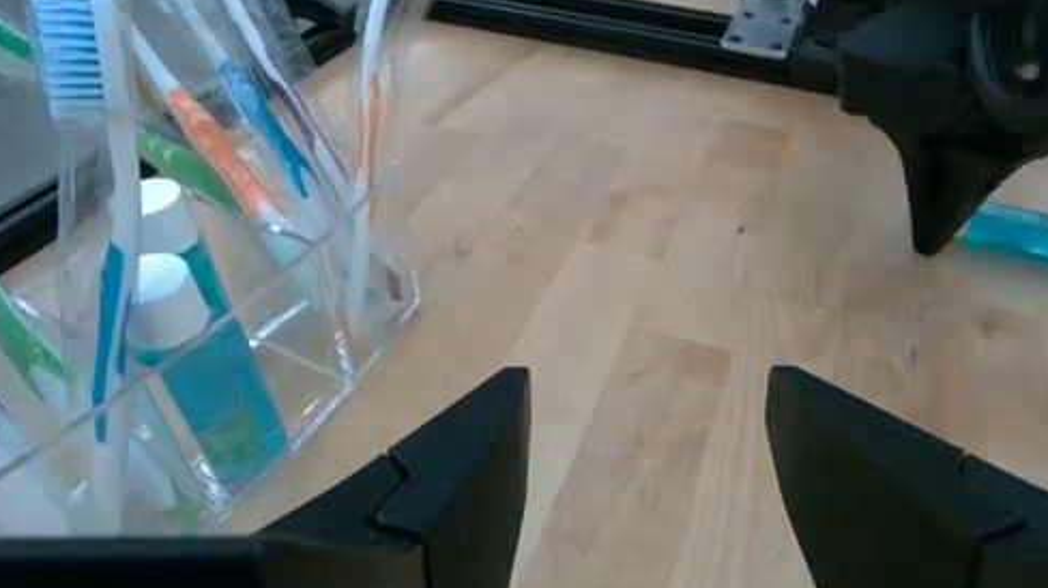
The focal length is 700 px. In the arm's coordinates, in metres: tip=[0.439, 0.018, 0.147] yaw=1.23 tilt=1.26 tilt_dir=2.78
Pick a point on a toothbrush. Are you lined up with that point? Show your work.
Toothbrush: at (82, 28)
Spot straight below the gripper: below the image
Error right in the image ≈ -0.122 m
Error up in the image ≈ 0.078 m
Image right, in the arm's axes = (cos(yaw), sin(yaw)) = (cos(1.23), sin(1.23)) = (0.334, 0.942)
Image up, in the arm's axes = (-sin(yaw), cos(yaw)) = (-0.942, 0.334)
Move = error right * image right + error up * image up = -0.122 * (0.334, 0.942) + 0.078 * (-0.942, 0.334) = (-0.114, -0.089) m
Target = tip + move = (0.439, 0.018) + (-0.114, -0.089) = (0.325, -0.071) m
Length of the move = sqrt((-0.114)^2 + (-0.089)^2) = 0.145 m
Lined up (within 0.02 m)? 0.145 >= 0.02, so no
